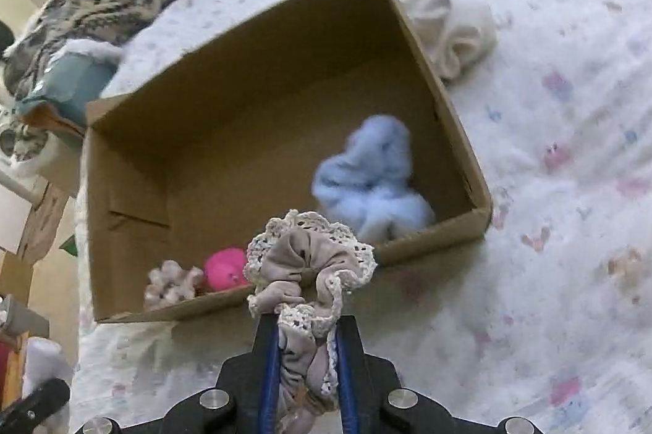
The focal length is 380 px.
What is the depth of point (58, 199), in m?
2.180
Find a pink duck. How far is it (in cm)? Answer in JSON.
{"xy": [224, 267], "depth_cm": 29.4}
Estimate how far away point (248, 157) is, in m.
0.346
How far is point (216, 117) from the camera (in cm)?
34.7
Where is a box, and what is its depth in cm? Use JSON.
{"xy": [440, 92], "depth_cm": 17.9}
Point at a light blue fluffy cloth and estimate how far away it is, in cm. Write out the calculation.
Position in the image: (373, 179)
Edge pixels: (315, 198), (411, 169)
Span in pixels = √((411 - 315)² + (198 - 169)²) = 100 px
True span ≈ 6.7 cm
Depth = focal length · true span / span in pixels = 380 · 6.7 / 100 = 25.5 cm
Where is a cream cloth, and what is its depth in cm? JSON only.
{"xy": [453, 33], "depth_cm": 27.8}
